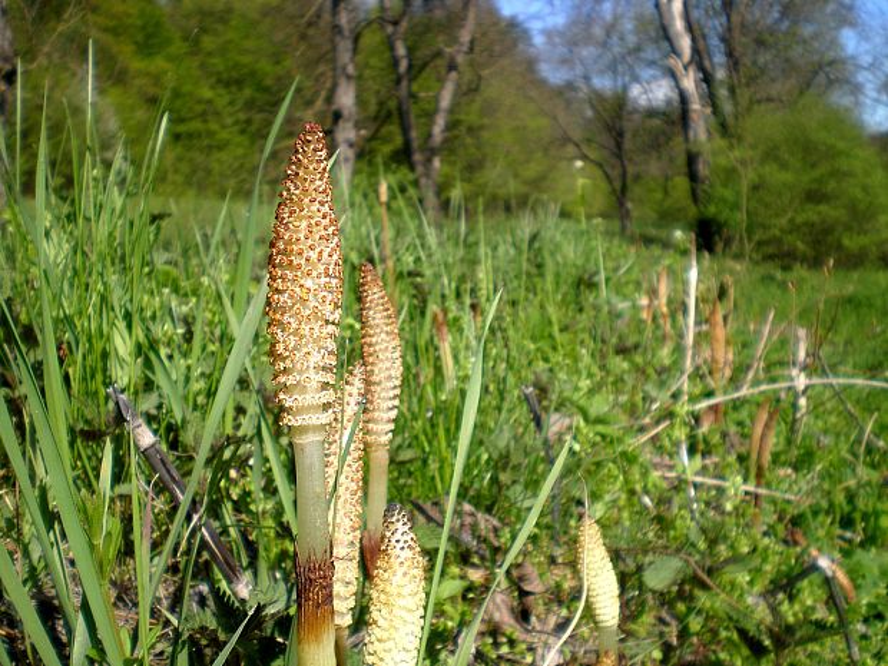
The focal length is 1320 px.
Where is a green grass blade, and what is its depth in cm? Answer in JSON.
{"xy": [460, 466], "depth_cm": 34.2}
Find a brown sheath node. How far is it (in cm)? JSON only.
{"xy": [314, 596], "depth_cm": 31.2}
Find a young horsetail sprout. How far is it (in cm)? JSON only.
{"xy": [380, 398], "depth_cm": 37.5}
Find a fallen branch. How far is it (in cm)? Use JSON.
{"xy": [179, 491], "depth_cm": 40.4}
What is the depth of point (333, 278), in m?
0.29
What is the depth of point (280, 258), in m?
0.29
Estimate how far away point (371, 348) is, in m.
0.36
